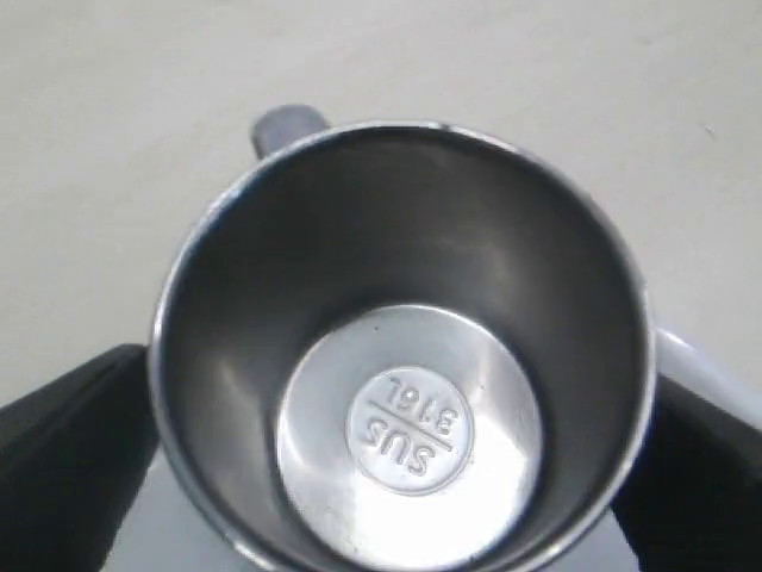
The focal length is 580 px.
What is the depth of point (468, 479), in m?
0.119
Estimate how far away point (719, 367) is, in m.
0.159
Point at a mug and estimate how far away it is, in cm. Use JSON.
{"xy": [405, 359], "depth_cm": 13.0}
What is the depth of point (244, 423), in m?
0.116
